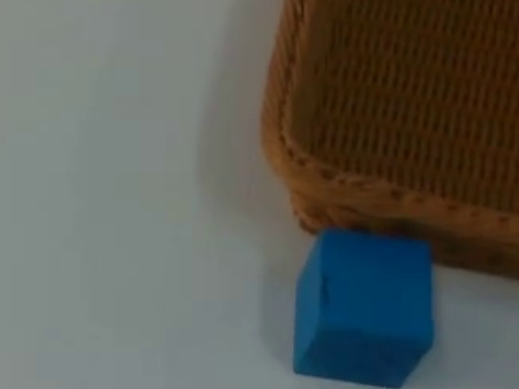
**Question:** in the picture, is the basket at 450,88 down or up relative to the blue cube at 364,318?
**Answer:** up

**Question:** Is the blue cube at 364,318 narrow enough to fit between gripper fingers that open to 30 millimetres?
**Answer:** no

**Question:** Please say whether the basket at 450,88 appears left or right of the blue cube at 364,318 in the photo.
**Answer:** right

